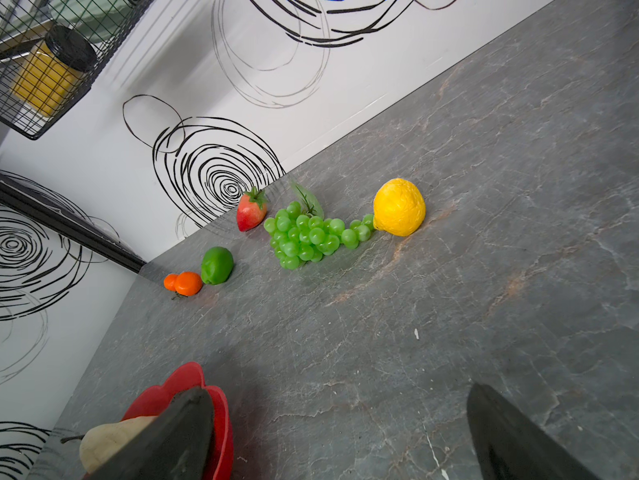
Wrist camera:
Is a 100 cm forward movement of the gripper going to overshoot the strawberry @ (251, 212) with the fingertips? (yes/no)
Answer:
yes
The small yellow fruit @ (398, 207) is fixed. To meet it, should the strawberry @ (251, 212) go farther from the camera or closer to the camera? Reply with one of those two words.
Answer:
closer
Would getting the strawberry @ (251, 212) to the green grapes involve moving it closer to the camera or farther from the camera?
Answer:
closer
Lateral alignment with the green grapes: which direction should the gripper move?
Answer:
left
